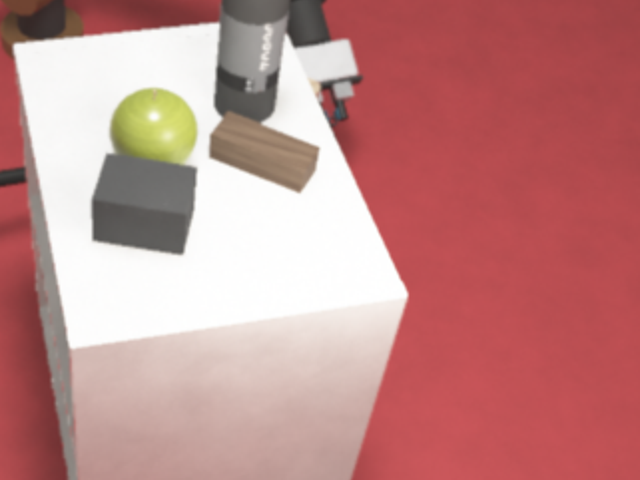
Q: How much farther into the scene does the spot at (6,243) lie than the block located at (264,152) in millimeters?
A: around 470 mm
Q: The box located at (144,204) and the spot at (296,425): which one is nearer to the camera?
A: the box located at (144,204)
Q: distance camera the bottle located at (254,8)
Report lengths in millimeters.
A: around 915 mm
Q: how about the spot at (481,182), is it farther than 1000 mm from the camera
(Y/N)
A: Y
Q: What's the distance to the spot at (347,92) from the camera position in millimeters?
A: around 1450 mm
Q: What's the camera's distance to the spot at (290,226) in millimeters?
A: around 932 mm
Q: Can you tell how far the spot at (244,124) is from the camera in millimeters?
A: around 965 mm
